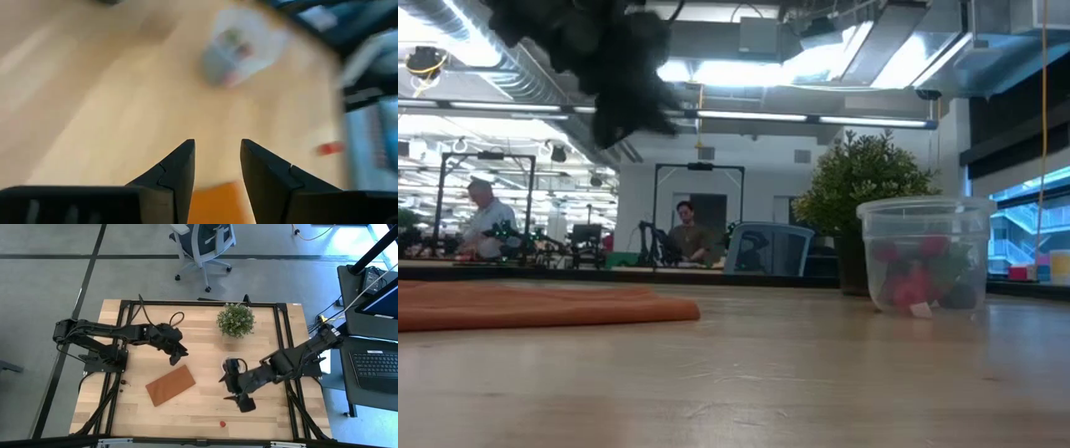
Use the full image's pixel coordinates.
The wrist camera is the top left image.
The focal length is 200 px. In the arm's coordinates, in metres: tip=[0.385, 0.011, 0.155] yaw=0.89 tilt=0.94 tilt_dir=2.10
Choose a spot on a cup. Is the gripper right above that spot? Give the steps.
Cup: pixel (239, 46)
Spot straight below the gripper: (150, 190)
Error right in the picture ≈ 0.106 m
Error up in the picture ≈ 0.225 m
Picture right, in the arm's axes = (cos(yaw), sin(yaw)) = (cos(0.89), sin(0.89)) = (0.629, 0.777)
Picture up, in the arm's axes = (-sin(yaw), cos(yaw)) = (-0.777, 0.629)
Move = error right × picture right + error up × picture up = 0.106 × (0.629, 0.777) + 0.225 × (-0.777, 0.629) = (-0.108, 0.224) m
New position = tip + move = (0.385, 0.011) + (-0.108, 0.224) = (0.277, 0.235) m
Length of the move = √((-0.108)² + 0.224²) = 0.249 m
Lined up (within 0.02 m)? 0.249 ≥ 0.02, so no
